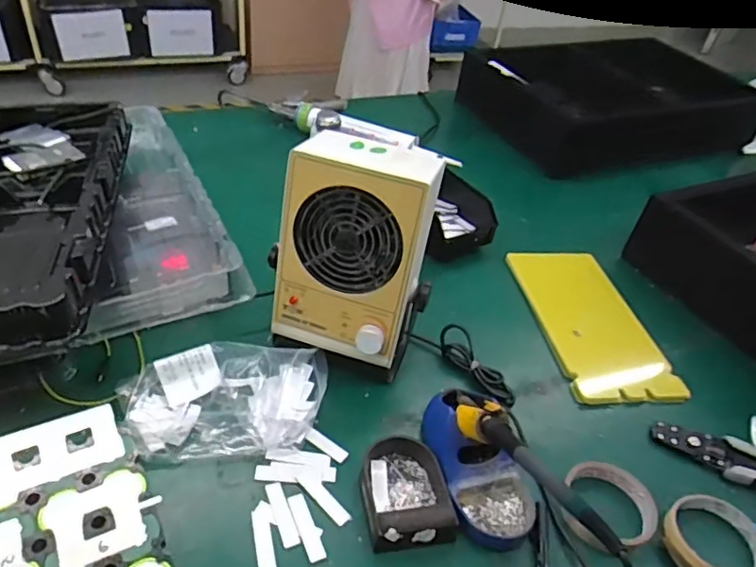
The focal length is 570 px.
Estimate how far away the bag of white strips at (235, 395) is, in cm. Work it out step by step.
Edge pixels: (119, 396), (327, 376)
True size ≈ 22.0 cm
Size in pixels = sqrt((327 - 119)^2 + (396 - 376)^2) = 209 px
Distance = focal length * true size / size in pixels = 570 * 22.0 / 209 = 60.0 cm
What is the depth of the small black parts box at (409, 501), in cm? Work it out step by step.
Edge pixels: (394, 435), (418, 546)
True size ≈ 10.8 cm
Size in pixels = sqrt((418 - 394)^2 + (546 - 435)^2) = 114 px
Distance = focal length * true size / size in pixels = 570 * 10.8 / 114 = 54.0 cm
